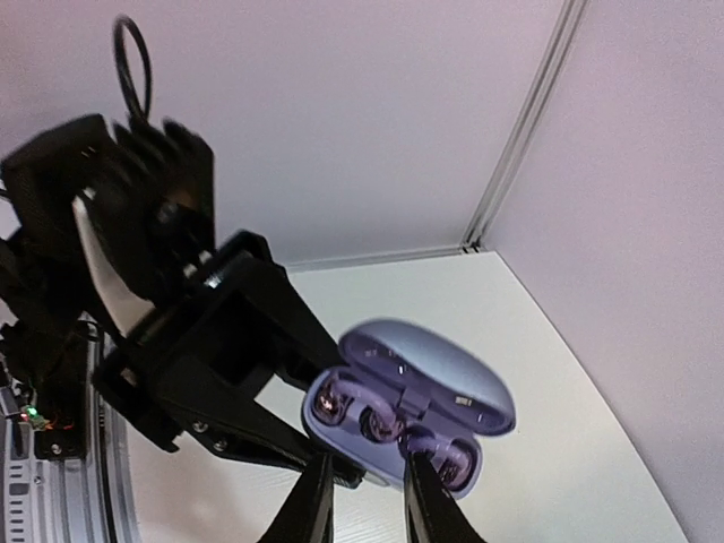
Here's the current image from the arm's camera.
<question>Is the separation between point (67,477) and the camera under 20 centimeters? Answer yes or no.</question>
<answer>no</answer>
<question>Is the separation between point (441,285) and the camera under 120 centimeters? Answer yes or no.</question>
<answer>yes</answer>
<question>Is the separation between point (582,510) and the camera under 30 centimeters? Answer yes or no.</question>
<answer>no</answer>
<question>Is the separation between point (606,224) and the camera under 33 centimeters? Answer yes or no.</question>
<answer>no</answer>
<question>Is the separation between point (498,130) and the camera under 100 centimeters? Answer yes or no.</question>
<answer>yes</answer>
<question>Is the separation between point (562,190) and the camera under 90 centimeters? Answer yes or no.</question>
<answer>yes</answer>
